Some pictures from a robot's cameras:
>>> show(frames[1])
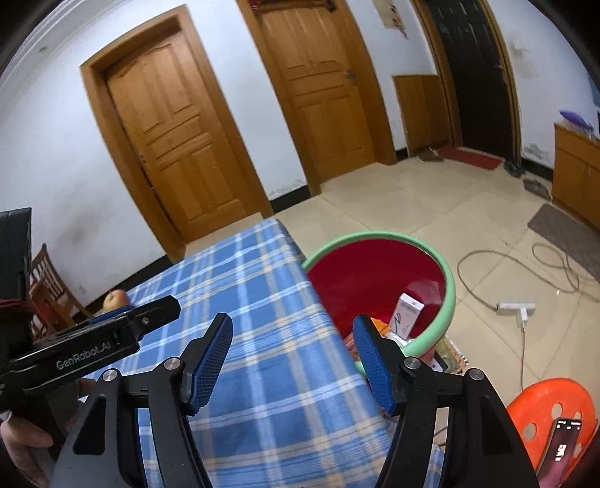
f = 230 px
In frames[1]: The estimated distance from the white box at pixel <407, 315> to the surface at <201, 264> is 42.9 centimetres.
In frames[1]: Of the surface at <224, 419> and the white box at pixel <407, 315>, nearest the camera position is the surface at <224, 419>.
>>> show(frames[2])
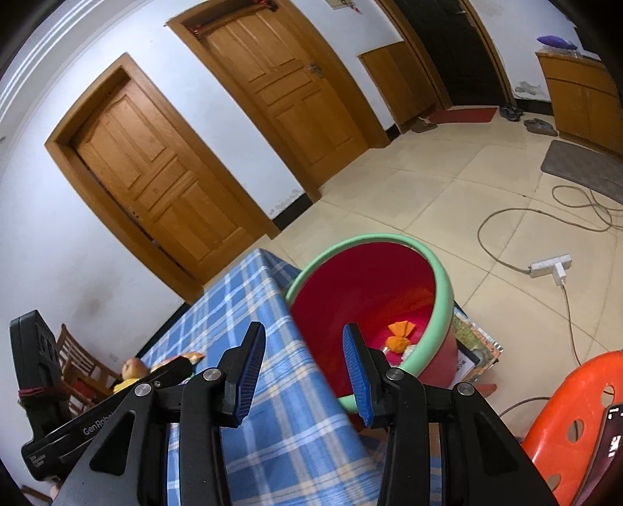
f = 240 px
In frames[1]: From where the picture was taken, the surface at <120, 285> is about 173.9 centimetres away.
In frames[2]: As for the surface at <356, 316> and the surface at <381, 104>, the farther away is the surface at <381, 104>.
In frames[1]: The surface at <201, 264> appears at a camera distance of 46.5 centimetres.
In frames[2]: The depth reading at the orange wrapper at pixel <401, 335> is 44.6 centimetres.
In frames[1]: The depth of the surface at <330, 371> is 20.1 centimetres.
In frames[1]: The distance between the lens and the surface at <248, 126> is 149.9 centimetres.
